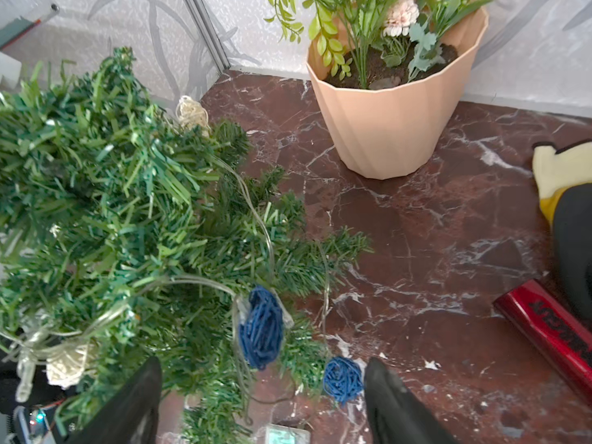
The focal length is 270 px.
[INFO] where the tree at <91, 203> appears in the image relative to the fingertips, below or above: above
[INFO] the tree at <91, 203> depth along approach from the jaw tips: 7.8 cm
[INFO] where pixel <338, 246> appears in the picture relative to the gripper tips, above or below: above
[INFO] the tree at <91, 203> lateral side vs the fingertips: left
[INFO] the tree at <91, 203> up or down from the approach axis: up
